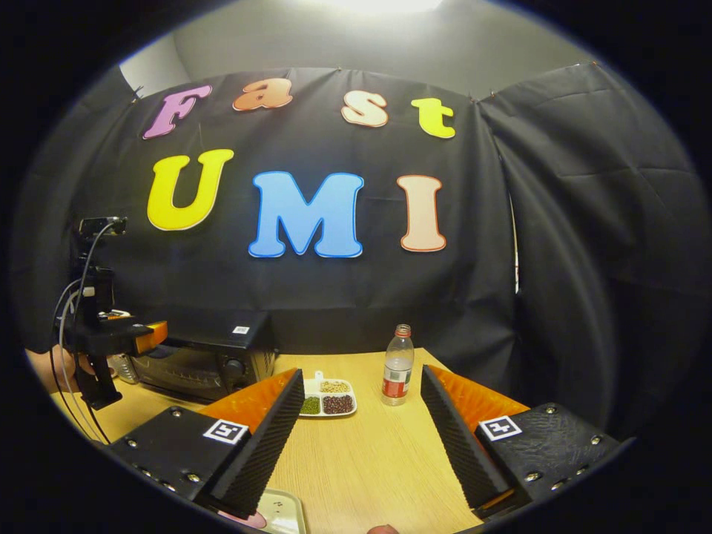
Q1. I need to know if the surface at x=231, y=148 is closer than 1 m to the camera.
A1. Yes.

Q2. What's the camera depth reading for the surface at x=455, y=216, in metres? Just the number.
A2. 0.765

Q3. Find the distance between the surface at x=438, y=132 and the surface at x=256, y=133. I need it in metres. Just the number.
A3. 0.713

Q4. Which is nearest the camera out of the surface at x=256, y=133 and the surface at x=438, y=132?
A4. surface at x=256, y=133

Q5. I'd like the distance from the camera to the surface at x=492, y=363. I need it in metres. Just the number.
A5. 0.728

